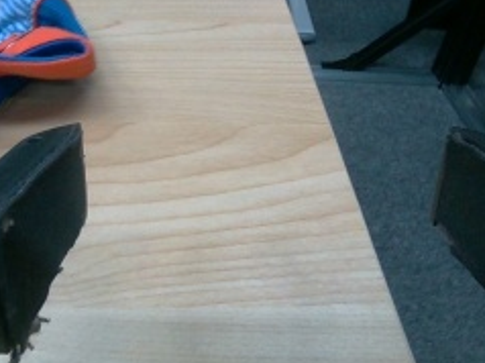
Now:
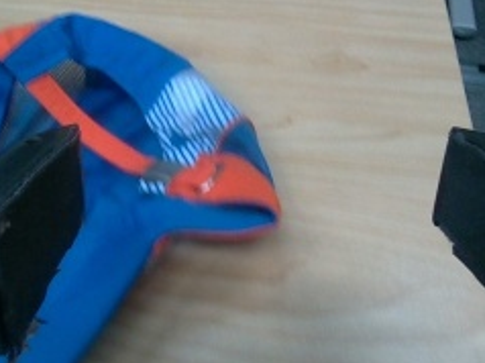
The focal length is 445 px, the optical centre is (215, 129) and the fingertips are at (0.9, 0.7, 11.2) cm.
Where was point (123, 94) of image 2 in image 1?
out of view
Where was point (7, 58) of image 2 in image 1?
out of view
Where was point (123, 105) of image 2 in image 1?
out of view
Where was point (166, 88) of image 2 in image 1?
out of view
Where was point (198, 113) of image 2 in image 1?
out of view
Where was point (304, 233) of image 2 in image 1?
[132, 101]
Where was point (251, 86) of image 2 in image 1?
[78, 1]
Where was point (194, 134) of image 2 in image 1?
[3, 19]
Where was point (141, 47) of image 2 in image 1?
out of view
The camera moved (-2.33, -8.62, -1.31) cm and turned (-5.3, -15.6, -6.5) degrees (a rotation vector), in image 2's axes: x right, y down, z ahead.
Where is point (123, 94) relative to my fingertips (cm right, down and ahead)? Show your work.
Match in image 1: out of view, so can't triangulate
Depth ≈ 28.5 cm
Right of the camera = (x − centre x) × depth ÷ focal length = (123 − 215) × 28.5 ÷ 445 = -5.9 cm
Down from the camera = (y − centre y) × depth ÷ focal length = (94 − 129) × 28.5 ÷ 445 = -2.2 cm
From the fingertips = (right, down, depth) − fingertips = (-5.9, -2.2, 28.5) − (0.9, 0.7, 11.2) = (-6.8, -2.9, 17.3) cm
Between the fingers? no
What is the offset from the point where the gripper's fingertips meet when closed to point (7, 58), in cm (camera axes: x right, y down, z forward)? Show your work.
Match in image 1: out of view, so can't triangulate
Depth ≈ 24.8 cm
Right of the camera = (x − centre x) × depth ÷ focal length = (7 − 215) × 24.8 ÷ 445 = -11.6 cm
Down from the camera = (y − centre y) × depth ÷ focal length = (58 − 129) × 24.8 ÷ 445 = -4.0 cm
From the fingertips = (right, down, depth) − fingertips = (-11.6, -4.0, 24.8) − (0.9, 0.7, 11.2) = (-12.5, -4.7, 13.6) cm
Between the fingers? no
